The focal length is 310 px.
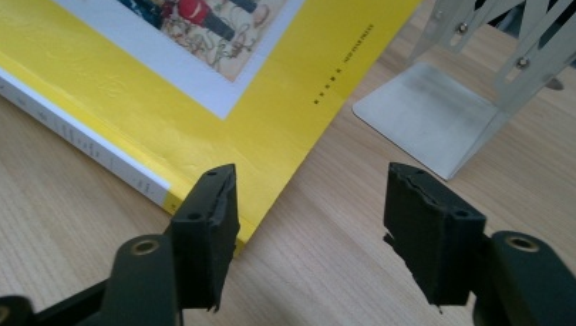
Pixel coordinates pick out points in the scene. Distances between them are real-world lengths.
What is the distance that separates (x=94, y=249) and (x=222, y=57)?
0.105m

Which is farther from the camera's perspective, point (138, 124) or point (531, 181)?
point (531, 181)

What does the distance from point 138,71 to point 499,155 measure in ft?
0.841

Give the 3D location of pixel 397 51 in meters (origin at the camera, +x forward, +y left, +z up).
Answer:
(0.312, -0.110, 0.112)

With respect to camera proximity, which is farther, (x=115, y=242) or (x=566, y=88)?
(x=566, y=88)

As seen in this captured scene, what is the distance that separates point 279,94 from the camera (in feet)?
0.500

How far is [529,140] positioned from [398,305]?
0.214m

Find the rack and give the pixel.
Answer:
(425, 117)

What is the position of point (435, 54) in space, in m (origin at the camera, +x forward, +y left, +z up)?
(0.326, -0.156, 0.114)

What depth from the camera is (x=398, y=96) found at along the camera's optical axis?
0.256 m

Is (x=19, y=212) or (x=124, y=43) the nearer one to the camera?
(x=19, y=212)

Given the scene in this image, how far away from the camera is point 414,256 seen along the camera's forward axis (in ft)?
0.261

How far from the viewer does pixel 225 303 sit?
125 mm

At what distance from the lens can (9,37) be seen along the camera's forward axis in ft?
0.500

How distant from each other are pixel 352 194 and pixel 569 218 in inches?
6.24

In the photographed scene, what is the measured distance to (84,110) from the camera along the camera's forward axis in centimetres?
15.1

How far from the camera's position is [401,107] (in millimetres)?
246

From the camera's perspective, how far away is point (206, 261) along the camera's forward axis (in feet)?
0.214
